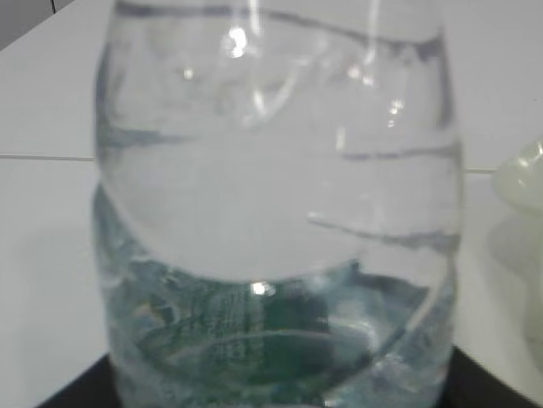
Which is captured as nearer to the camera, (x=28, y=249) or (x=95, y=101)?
(x=28, y=249)

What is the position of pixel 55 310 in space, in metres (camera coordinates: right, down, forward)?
(-0.089, 0.044, 0.207)

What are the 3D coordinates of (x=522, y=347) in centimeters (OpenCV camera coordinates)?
(9.8, 5.6, 19.6)

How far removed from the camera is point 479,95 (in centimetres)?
40.5

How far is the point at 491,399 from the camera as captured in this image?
76mm

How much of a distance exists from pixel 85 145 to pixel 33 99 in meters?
0.09

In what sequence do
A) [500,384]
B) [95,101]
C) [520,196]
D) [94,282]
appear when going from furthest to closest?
[95,101]
[94,282]
[520,196]
[500,384]

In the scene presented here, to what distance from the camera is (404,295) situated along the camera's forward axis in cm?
20.8

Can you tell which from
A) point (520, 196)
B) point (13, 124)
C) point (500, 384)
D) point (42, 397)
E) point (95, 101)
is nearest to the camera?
point (500, 384)

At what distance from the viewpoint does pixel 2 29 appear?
83.8 centimetres

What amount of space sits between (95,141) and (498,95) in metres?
0.31

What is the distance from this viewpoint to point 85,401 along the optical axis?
0.08m

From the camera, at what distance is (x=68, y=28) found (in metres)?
0.53

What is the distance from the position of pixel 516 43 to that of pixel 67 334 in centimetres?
50.6

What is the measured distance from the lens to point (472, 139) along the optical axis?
1.123 ft

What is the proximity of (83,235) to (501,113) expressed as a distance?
30.6cm

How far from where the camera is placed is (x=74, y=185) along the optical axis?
287 millimetres

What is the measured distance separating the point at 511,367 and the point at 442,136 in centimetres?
19.5

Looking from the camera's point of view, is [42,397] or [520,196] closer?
[42,397]

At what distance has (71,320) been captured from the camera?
0.20 metres

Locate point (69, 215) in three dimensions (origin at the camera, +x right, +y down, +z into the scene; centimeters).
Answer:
(-10.5, 0.6, 26.3)

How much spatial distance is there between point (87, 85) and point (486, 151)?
0.31 meters
